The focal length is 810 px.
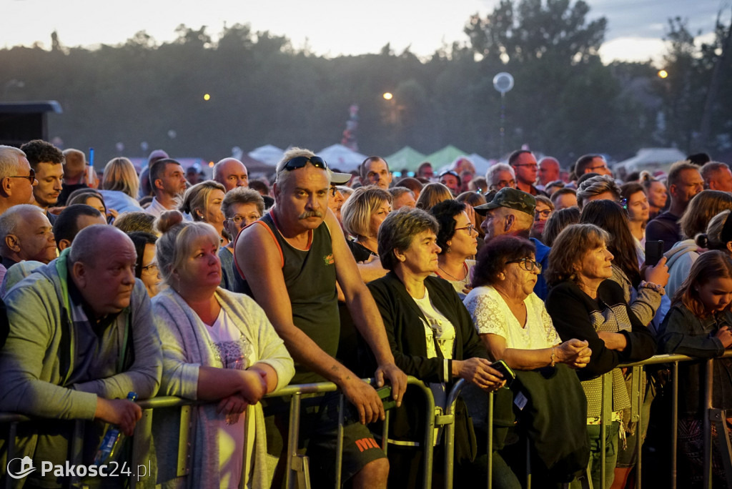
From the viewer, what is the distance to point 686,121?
59.3 meters

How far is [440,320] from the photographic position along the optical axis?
4289 mm

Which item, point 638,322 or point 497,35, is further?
point 497,35

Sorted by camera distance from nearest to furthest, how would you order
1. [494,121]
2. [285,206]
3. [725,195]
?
[285,206] → [725,195] → [494,121]

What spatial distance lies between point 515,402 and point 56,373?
7.74 feet

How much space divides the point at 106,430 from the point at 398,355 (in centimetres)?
149

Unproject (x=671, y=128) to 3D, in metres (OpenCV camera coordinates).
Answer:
(22.89, -8.70, 60.72)

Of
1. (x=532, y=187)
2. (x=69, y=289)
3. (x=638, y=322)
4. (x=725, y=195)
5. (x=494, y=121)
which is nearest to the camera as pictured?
(x=69, y=289)

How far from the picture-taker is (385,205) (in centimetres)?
549

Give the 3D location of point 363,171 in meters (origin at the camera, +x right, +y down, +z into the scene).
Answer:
(-0.03, -0.86, 9.55)

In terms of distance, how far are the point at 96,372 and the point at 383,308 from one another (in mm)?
1576

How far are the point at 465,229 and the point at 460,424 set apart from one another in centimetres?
136

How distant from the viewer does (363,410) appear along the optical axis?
375 cm

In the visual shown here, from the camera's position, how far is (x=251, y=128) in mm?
70188

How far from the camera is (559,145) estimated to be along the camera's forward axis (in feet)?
207

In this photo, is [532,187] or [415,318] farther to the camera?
[532,187]

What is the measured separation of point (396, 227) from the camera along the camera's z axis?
4.45m

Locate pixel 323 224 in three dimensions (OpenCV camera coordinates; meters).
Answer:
(-0.22, -0.10, 4.15)

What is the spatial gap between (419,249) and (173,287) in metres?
1.38

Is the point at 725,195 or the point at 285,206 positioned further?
the point at 725,195

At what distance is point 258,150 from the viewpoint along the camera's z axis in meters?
41.0

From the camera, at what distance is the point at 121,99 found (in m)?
70.4

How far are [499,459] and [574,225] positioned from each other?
1.49m
